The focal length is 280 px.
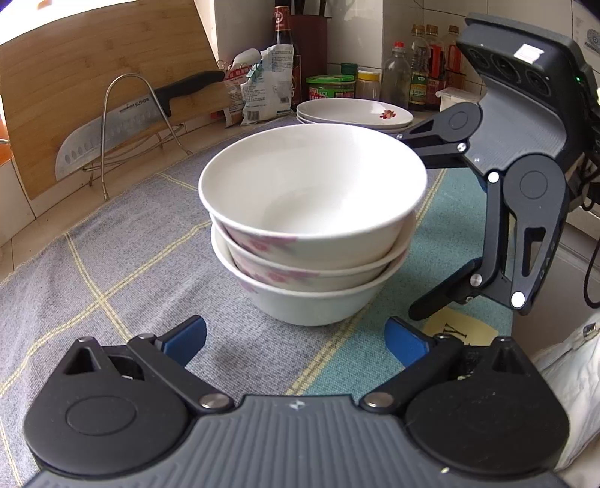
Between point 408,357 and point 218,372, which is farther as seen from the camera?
point 218,372

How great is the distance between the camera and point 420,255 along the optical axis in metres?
0.21

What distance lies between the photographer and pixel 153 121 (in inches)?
12.80

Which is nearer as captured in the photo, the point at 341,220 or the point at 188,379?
the point at 188,379

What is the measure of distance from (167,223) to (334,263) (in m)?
0.20

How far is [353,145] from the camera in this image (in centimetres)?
16.5

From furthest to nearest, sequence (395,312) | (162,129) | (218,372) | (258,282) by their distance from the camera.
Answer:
(162,129) > (395,312) > (218,372) > (258,282)

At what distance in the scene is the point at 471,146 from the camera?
150mm

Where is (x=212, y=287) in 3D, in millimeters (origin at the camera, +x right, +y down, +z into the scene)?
(-60, 25, 191)

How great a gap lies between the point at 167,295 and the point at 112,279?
0.201 ft

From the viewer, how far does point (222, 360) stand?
0.490 feet

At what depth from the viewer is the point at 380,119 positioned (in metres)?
0.42

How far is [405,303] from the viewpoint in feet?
0.58

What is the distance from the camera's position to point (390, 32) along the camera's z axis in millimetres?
467

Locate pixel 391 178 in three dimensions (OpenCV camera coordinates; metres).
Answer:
(0.053, -0.041, 0.148)

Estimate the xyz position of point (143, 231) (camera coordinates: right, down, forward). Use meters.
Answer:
(-0.147, -0.020, 0.241)

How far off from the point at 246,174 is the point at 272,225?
1.41 inches

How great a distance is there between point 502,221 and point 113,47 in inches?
19.07

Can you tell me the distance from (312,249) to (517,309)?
0.10 metres

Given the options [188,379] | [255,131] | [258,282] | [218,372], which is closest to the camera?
[188,379]

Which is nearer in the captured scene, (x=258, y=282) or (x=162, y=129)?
(x=258, y=282)

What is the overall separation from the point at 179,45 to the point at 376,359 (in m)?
0.49

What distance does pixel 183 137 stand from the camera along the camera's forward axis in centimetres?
45.2
